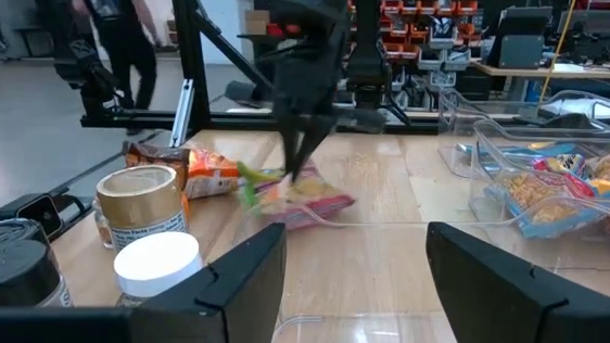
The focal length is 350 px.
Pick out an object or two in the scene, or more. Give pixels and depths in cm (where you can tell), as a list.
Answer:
- person [115,33]
- packet [297,200]: 42.5 cm

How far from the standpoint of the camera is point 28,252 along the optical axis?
0.200m

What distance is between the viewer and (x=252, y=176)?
433mm

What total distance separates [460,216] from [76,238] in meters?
0.461

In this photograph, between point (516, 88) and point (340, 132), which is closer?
point (340, 132)

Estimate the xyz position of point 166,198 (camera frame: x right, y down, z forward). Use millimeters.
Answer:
(-107, 21, 278)

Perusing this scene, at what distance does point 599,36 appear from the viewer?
2482mm

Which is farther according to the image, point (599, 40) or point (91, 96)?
point (599, 40)

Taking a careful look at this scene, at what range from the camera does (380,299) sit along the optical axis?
31.3 cm

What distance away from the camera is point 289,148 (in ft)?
1.312

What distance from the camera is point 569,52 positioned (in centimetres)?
246.2

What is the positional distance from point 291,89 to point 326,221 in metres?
0.170

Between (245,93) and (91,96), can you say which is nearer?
(245,93)

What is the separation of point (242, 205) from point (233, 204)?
0.013 metres

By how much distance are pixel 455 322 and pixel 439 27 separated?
3.258 m

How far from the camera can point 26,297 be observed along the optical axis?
18.9 cm

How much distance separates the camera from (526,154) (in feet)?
1.911

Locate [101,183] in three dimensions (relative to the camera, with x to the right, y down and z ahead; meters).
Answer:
(-0.159, 0.010, 0.281)
